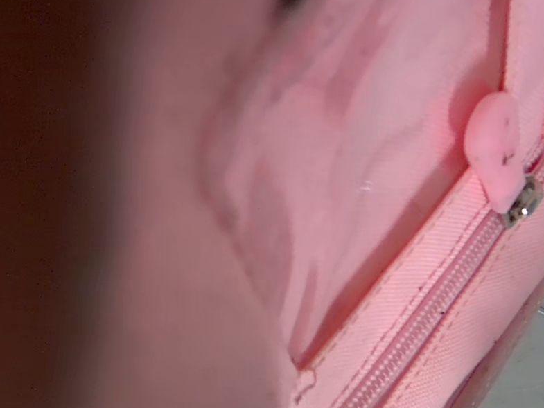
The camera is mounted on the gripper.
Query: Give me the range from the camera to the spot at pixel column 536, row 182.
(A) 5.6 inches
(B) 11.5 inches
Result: (A)
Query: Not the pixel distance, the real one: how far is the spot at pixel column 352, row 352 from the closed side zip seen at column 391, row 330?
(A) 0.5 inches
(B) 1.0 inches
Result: (A)
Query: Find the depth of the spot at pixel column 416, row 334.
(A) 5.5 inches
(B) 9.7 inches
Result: (A)
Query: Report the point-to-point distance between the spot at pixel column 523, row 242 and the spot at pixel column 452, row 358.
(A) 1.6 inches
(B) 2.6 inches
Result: (A)
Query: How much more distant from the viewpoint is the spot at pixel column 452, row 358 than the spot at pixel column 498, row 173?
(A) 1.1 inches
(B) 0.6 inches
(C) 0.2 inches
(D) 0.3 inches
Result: (A)
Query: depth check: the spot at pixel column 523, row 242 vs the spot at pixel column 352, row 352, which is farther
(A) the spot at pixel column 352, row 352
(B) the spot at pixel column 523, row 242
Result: (B)
